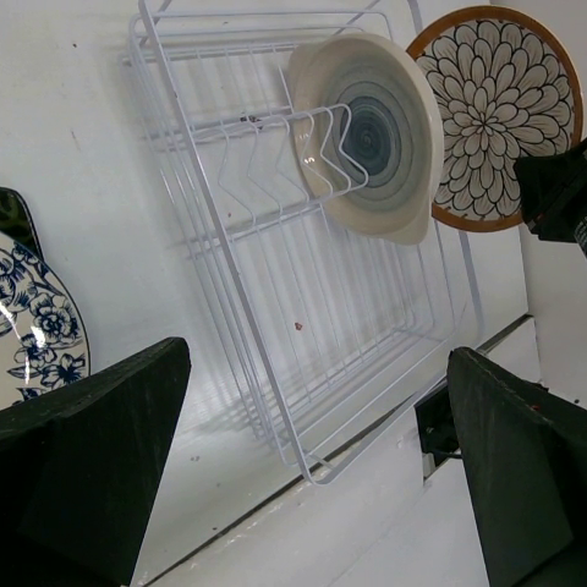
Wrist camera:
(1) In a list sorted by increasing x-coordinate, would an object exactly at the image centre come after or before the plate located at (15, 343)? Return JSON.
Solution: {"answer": "after"}
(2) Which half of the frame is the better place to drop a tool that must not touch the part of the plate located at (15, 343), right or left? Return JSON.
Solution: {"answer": "right"}
